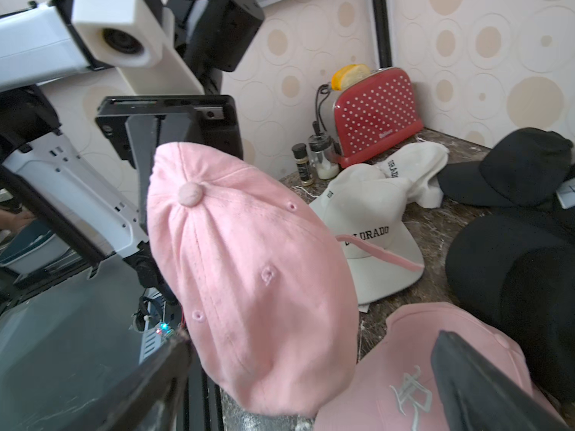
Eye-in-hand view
> Does a 15cm opening suffice to grasp the black cap @ [519, 176] across its width? True or false?
true
> the pink cap @ [250, 258], width
(in cm) Just the number.
10.0
> Estimate the distance that separates the top button @ [191, 190] and the black cap @ [519, 176]. (in cm) Just the number.
51.6
